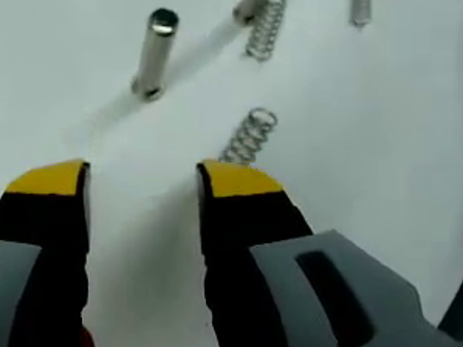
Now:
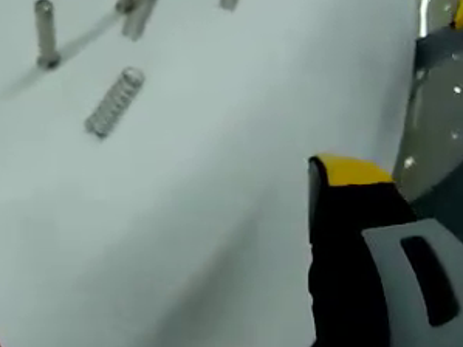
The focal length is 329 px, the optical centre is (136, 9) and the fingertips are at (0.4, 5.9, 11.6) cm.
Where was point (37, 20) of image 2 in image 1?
[148, 38]
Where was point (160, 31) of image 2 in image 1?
[291, 50]
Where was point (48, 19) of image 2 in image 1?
[162, 41]
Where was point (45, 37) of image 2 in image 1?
[153, 60]
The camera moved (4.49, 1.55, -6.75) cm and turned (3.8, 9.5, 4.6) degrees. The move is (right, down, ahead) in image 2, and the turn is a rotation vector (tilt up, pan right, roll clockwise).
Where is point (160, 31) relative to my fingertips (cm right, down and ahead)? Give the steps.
Same point in image 1: (291, 50)
Lens distortion: too large to triangulate
Depth ~ 26.3 cm
Right of the camera = (x - centre x) * depth / focal length = (160 - 136) * 26.3 / 329 = 1.9 cm
Down from the camera = (y - centre y) * depth / focal length = (31 - 9) * 26.3 / 329 = 1.8 cm
Offset = (right, down, depth) - fingertips = (1.9, 1.8, 26.3) - (0.4, 5.9, 11.6) = (1.5, -4.1, 14.7) cm
Between the fingers? no
